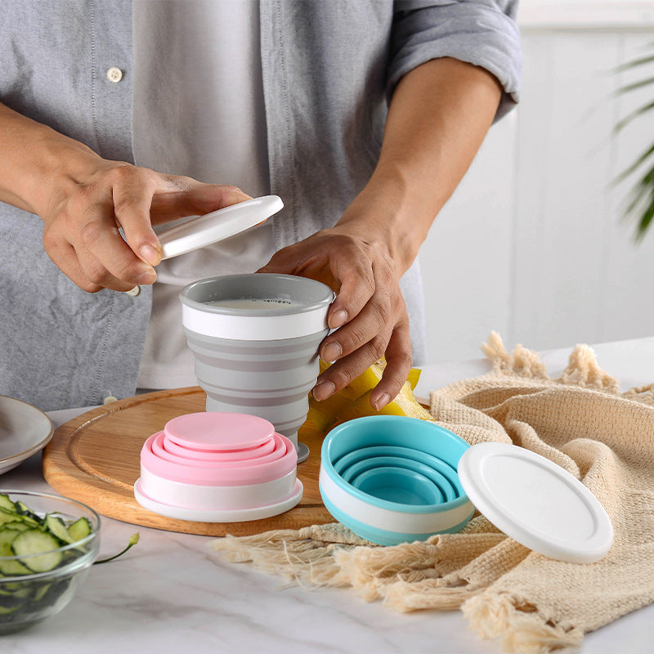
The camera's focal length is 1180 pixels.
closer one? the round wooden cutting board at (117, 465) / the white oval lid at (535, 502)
The white oval lid

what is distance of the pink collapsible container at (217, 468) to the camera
679 mm

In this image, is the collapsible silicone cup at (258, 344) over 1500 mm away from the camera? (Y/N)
N

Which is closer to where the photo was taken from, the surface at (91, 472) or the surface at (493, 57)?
The surface at (91, 472)

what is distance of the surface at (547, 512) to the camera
636 mm

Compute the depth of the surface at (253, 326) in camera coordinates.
709 mm

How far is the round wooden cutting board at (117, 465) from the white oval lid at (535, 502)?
275 mm

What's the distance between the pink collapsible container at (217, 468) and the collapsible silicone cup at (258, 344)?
82 mm

